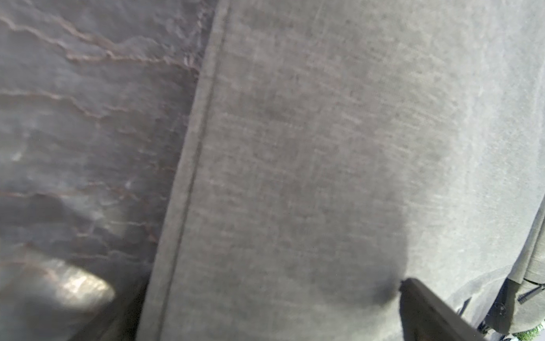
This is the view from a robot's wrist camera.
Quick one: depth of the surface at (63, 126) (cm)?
7.1
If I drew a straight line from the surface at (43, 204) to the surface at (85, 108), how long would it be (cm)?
2.8
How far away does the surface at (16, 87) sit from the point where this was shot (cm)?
6.3
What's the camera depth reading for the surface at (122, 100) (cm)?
7.7
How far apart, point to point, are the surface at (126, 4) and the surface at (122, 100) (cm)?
2.5
